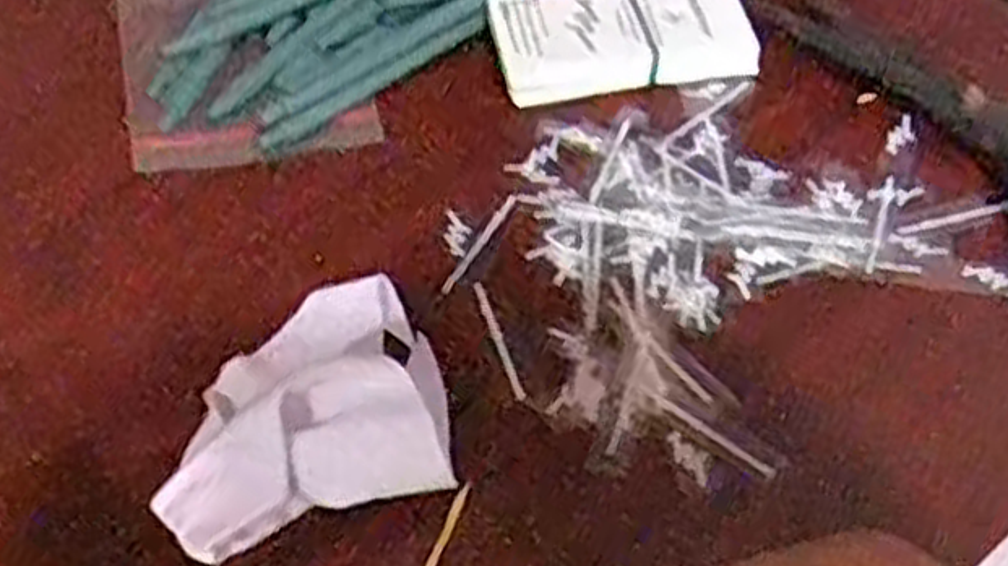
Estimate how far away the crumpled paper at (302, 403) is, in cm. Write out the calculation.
Opposite edges: (148, 504), (448, 404)
Actual size ~ 10.5 cm
Apparent size = sqrt((448 - 148)**2 + (504 - 404)**2) = 316 px
Focal length ~ 1210 px
Distance from the camera = focal length * actual size / apparent size = 1210 * 10.5 / 316 = 40.2 cm
